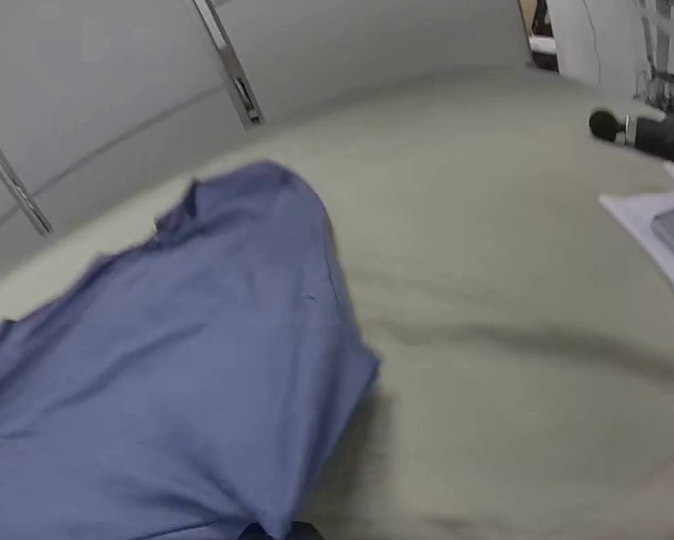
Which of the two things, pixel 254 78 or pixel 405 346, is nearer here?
pixel 405 346

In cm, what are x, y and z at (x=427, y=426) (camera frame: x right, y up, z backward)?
(5.2, -8.3, -19.8)

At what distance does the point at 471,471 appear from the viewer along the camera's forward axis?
17.1 cm

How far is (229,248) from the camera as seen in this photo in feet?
1.316

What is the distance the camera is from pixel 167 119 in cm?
134.4

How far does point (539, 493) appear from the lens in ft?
0.500

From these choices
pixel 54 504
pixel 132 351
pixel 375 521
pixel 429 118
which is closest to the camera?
pixel 375 521

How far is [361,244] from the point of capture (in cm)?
35.7

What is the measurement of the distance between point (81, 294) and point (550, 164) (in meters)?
0.608

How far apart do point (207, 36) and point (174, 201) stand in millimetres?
948

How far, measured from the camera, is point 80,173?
1.340m

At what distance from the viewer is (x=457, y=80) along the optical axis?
2.896 feet

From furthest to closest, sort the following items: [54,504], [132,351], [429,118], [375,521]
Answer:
[429,118] > [132,351] > [54,504] > [375,521]

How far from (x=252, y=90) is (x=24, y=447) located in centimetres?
138.8

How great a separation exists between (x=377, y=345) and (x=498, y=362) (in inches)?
3.11

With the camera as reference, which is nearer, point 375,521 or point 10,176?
point 375,521

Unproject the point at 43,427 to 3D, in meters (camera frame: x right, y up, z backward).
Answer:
(-0.260, -0.127, -0.256)

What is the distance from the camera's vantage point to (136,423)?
230 millimetres

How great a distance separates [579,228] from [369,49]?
1.327 meters

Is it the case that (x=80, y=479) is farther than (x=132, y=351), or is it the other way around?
(x=132, y=351)

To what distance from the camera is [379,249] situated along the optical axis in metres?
0.343

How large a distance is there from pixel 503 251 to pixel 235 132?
1.332 meters

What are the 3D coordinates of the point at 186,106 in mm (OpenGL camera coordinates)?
(-531, 640, -1338)
